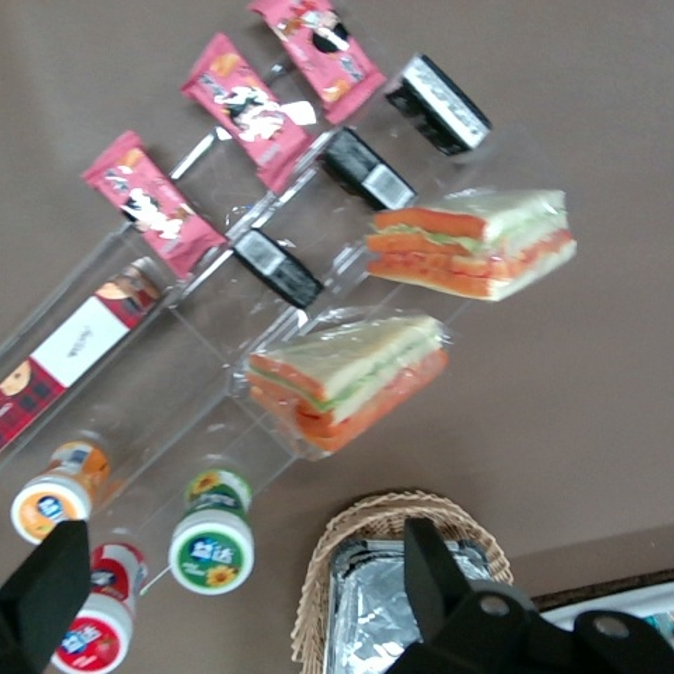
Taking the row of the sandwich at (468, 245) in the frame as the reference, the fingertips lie below it.
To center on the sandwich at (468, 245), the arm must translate right.
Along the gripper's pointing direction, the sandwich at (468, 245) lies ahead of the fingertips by 6.4 inches.
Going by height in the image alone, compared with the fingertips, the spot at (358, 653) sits lower.
